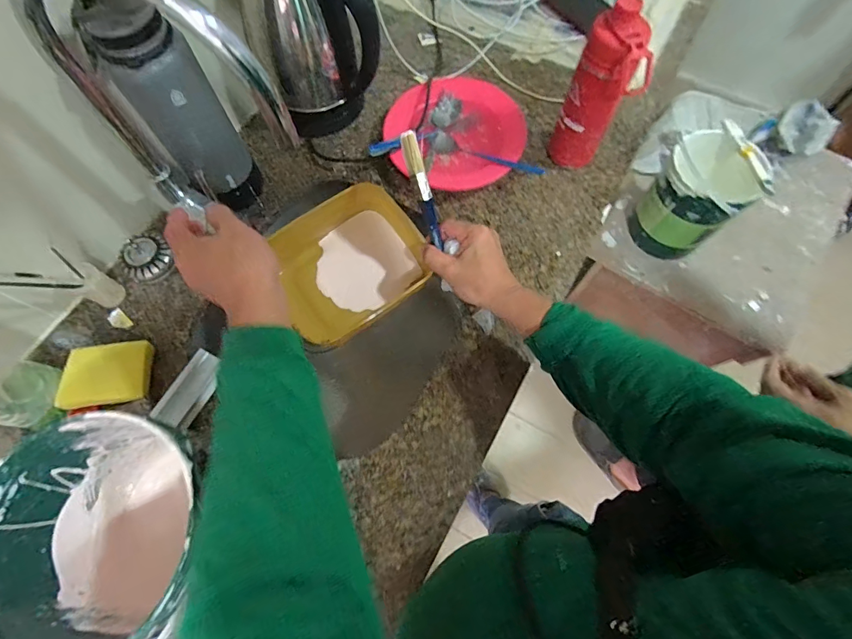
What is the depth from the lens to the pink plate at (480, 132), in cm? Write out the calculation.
Opposite edges: (382, 134), (527, 134)
Real size across the view: about 23.3 cm
Size in the image = 527 - 382 = 145 px
Focal length: about 420 px
Depth = focal length * real size / size in the image = 420 * 23.3 / 145 = 67.5 cm
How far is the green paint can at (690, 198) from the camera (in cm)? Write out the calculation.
Opposite edges: (631, 238), (757, 146)
Real size across the view: about 32.4 cm
Size in the image = sqrt((757 - 631)^2 + (238 - 146)^2) = 156 px
Depth = focal length * real size / size in the image = 420 * 32.4 / 156 = 87.2 cm
